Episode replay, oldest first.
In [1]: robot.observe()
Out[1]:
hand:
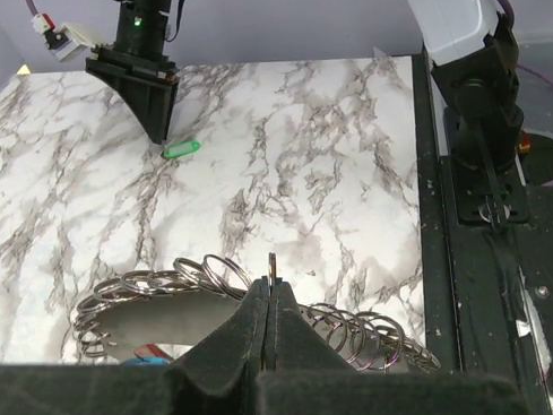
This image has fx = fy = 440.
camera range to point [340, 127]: 0.599 m
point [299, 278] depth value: 0.442 m
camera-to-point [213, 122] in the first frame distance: 0.647 m
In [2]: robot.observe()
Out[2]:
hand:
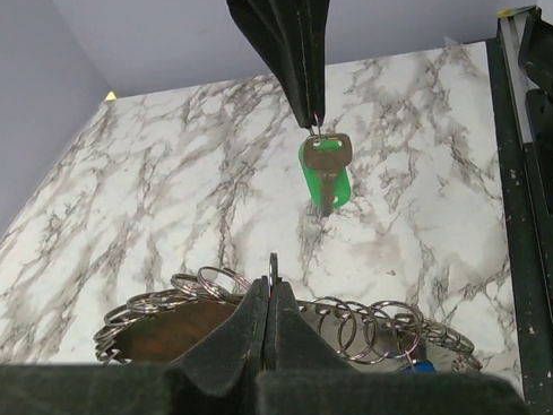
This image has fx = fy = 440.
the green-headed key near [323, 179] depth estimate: 0.232 m
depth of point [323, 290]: 0.443 m
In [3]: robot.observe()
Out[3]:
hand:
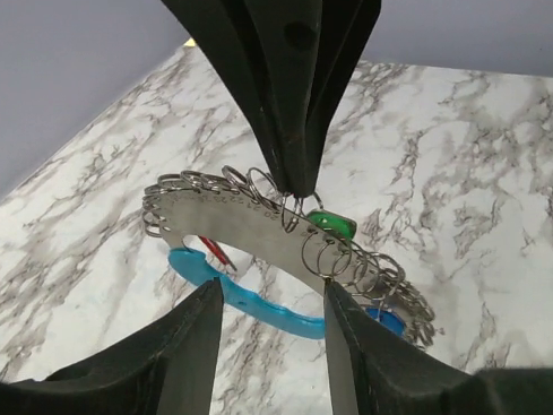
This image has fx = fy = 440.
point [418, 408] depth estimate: 0.042 m
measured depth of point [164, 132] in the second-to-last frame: 0.758 m
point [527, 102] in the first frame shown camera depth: 0.578 m
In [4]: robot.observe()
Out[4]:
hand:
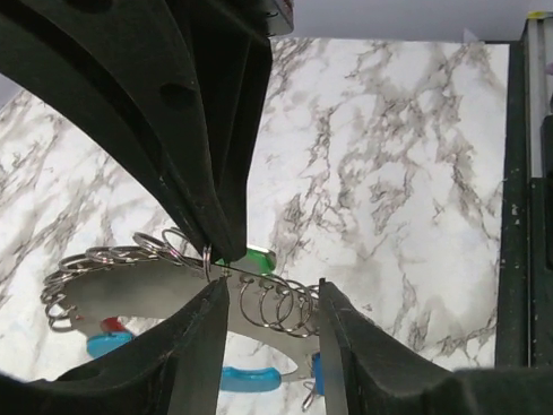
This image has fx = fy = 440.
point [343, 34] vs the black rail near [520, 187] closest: The black rail near [520, 187]
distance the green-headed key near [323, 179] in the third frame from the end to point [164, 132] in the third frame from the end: 0.578 m
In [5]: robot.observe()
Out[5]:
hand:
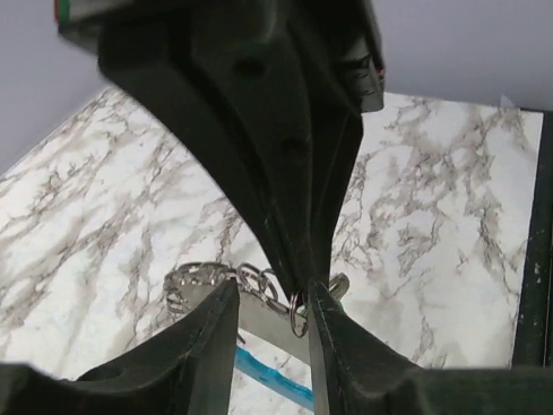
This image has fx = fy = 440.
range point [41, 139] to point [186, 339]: 0.745 m
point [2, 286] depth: 0.516 m
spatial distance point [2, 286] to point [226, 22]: 0.534 m
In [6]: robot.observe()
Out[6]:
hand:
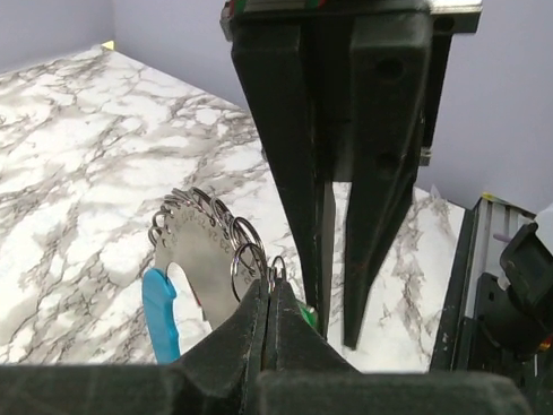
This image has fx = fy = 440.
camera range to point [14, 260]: 0.430 m
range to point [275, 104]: 0.144 m
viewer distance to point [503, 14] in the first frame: 0.418 m
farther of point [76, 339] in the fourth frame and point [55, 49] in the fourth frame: Point [76, 339] in the fourth frame
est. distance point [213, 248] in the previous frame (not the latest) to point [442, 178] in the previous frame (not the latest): 0.293 m
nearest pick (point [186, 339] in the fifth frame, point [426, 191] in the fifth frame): Point [186, 339] in the fifth frame
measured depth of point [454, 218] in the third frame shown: 0.444 m
